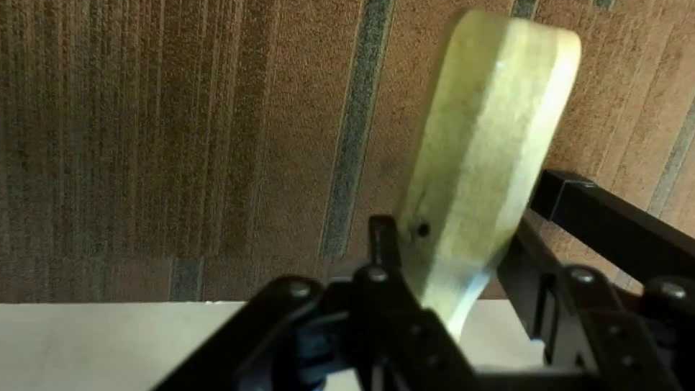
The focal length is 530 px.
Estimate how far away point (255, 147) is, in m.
0.985
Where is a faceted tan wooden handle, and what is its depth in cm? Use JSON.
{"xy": [504, 76], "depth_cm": 12.8}
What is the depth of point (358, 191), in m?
1.100
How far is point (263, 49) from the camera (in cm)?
91.2
